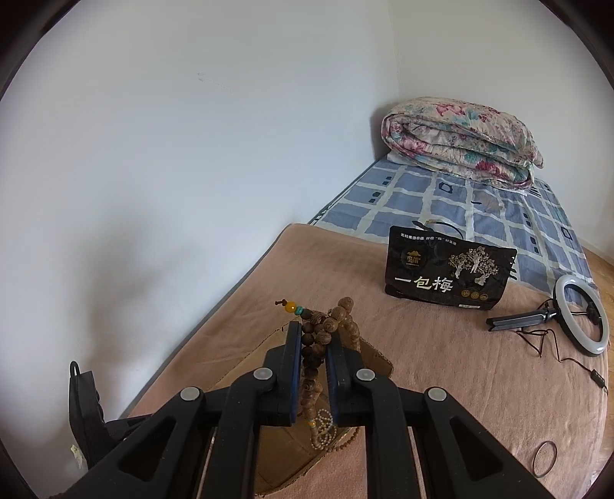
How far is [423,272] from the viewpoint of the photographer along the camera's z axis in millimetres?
382

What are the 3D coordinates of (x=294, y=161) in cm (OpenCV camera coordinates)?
(-3.7, -27.3, 56.7)

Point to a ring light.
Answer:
(582,319)

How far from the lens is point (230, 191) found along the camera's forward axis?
0.443 meters

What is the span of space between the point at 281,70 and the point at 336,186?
45.0 centimetres

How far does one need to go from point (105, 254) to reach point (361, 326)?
45.0cm

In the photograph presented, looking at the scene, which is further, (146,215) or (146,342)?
(146,342)

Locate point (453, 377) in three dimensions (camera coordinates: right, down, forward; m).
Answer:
(0.235, 0.180, 0.301)

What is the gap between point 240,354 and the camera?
15.45 inches

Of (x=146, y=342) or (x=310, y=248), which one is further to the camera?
(x=310, y=248)

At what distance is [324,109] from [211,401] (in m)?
0.738

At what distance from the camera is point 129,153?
24.8 cm

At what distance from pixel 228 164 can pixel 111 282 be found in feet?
1.005

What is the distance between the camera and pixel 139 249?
316mm

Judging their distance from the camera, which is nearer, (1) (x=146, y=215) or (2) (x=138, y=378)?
(1) (x=146, y=215)

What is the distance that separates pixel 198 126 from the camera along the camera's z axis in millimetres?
328

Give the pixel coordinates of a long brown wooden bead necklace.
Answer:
(326, 327)

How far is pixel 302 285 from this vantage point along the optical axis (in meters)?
0.494

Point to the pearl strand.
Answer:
(324, 422)

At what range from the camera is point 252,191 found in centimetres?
49.1
